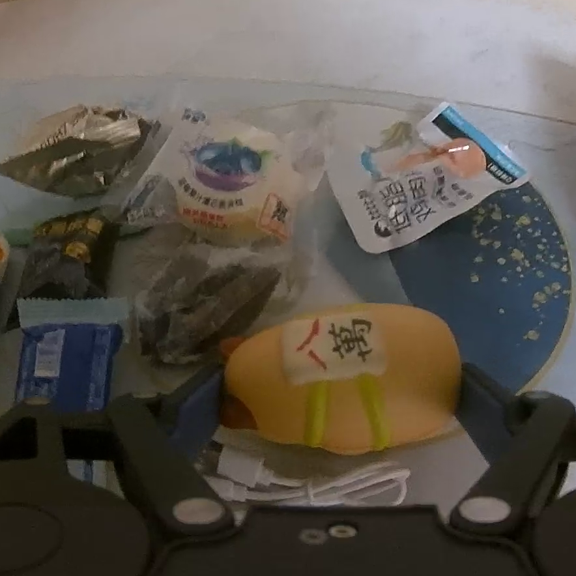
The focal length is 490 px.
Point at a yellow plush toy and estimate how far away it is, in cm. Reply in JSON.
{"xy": [348, 387], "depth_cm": 11.4}
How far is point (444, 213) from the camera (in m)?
0.254
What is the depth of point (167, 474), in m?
0.063
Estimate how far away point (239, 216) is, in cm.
21.3
